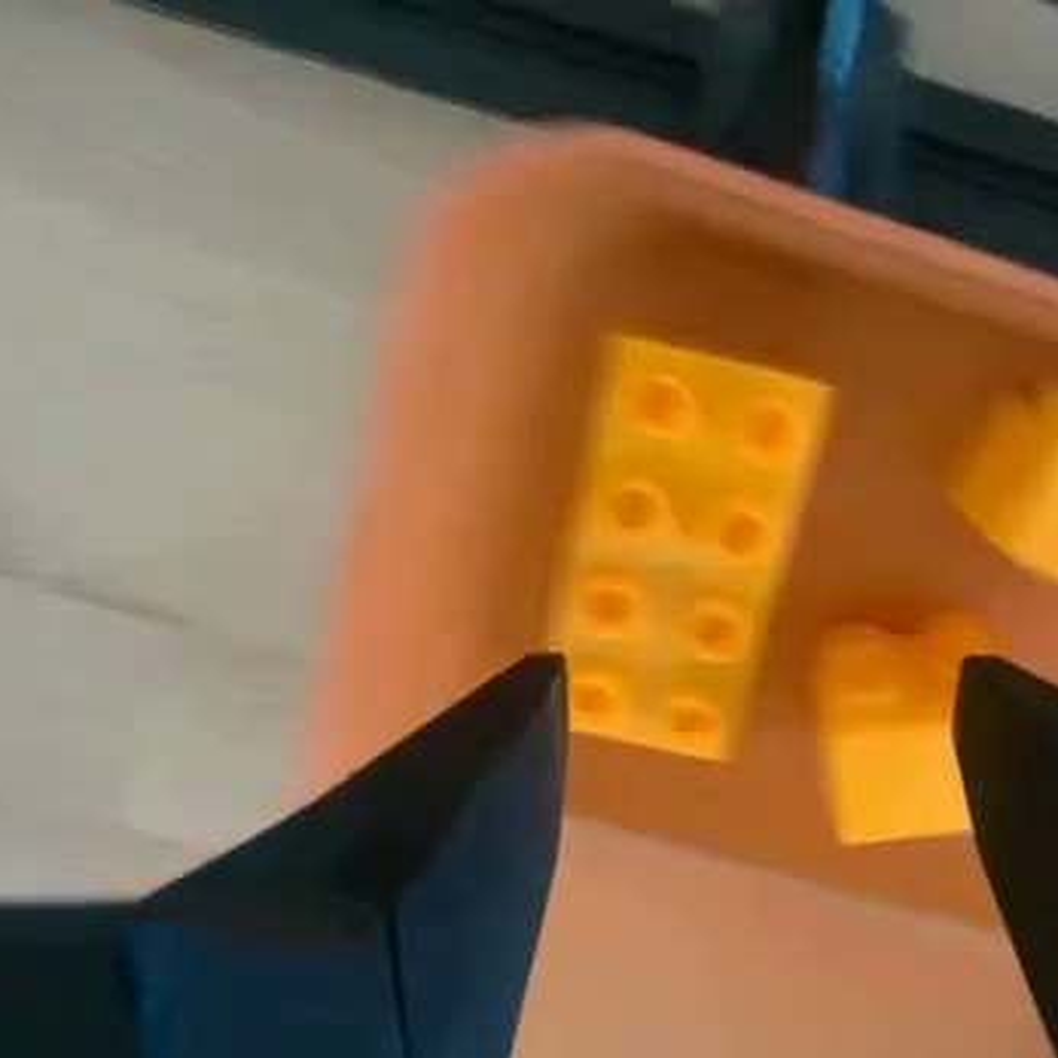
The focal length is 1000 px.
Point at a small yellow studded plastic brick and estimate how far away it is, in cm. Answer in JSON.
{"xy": [885, 675], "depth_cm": 15.9}
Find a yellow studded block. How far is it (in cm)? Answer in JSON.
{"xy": [708, 425], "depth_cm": 14.0}
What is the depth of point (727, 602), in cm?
14.8
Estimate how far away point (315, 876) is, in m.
0.063
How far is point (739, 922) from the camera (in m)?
0.208
